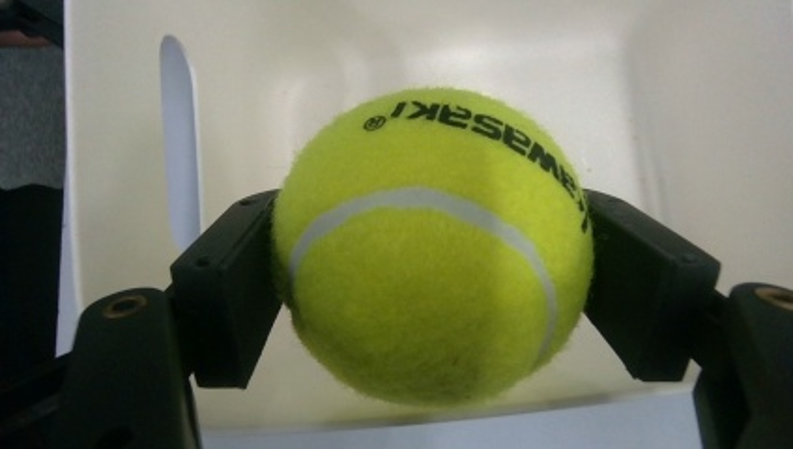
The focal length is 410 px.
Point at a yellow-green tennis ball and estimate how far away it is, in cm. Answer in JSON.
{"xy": [432, 232], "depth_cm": 6.9}
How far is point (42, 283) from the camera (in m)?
0.381
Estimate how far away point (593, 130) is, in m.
0.245
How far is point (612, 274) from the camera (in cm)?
8.6
